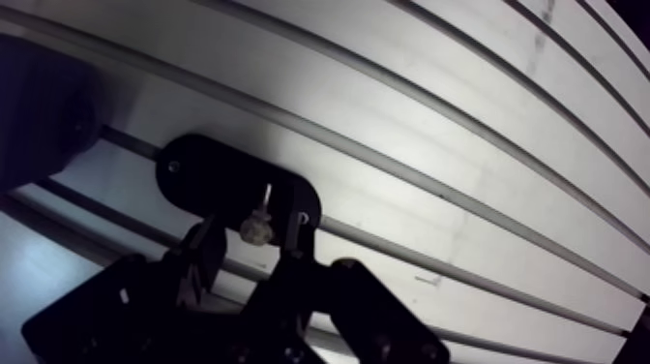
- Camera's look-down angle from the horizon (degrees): 77
